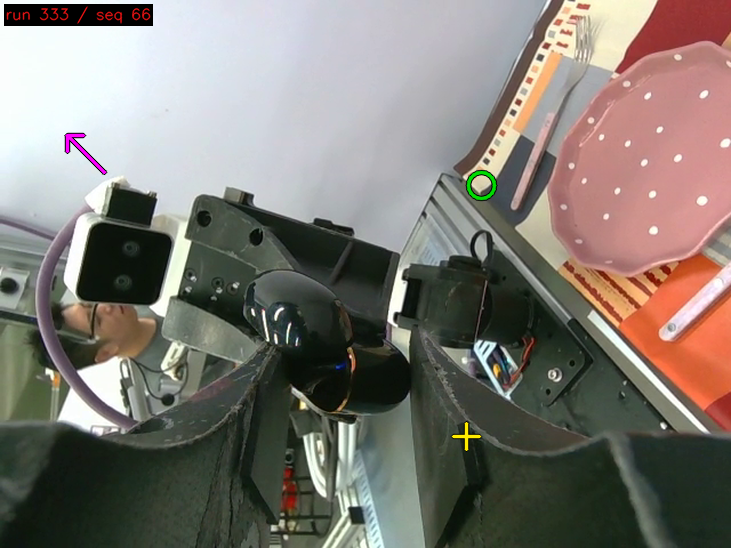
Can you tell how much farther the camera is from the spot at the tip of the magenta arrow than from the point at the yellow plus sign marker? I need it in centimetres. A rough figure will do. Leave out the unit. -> 51
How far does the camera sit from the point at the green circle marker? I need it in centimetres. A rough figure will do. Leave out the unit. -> 61
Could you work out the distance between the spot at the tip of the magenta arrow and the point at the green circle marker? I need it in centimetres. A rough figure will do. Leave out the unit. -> 55
